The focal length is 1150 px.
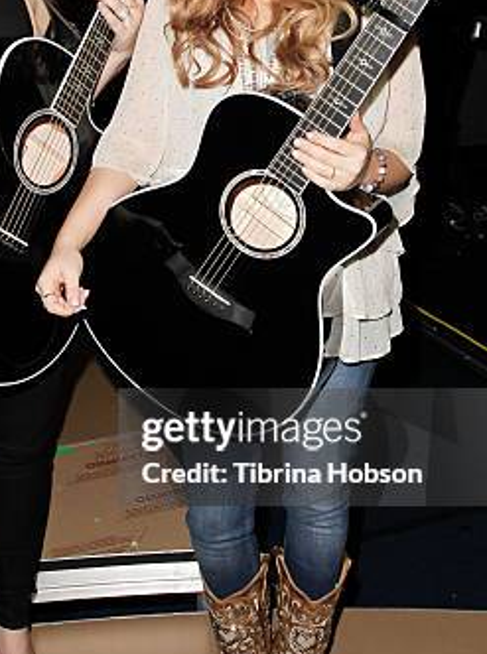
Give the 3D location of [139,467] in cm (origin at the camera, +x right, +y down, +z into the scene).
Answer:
(-26, 35, 290)

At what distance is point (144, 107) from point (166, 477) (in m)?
1.28

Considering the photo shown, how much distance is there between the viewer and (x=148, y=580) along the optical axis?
2.57 metres

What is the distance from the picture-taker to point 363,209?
1719 millimetres

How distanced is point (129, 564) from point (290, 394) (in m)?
0.93

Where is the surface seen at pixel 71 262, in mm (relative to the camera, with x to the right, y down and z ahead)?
(-271, -101, 1799)

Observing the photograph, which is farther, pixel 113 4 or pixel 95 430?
pixel 95 430

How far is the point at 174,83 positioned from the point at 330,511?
29.8 inches

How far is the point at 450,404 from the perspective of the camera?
3.76 m

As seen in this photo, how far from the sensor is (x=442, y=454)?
3.50 metres

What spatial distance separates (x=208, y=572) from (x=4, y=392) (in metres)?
0.49

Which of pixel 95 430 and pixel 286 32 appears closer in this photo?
pixel 286 32

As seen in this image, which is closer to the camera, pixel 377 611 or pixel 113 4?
pixel 113 4

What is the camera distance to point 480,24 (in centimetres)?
518

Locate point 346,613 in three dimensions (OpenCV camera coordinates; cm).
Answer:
(22, 62, 255)

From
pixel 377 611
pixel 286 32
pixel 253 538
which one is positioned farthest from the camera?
pixel 377 611

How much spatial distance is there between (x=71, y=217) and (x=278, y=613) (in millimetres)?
800

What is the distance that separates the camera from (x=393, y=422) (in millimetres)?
3628

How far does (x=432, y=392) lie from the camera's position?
3.82 meters

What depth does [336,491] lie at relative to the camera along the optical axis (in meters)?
1.97

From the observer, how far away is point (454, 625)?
2510 millimetres

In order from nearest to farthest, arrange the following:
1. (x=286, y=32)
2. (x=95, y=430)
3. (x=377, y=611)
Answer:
(x=286, y=32)
(x=377, y=611)
(x=95, y=430)

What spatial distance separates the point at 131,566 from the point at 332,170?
1.26 metres
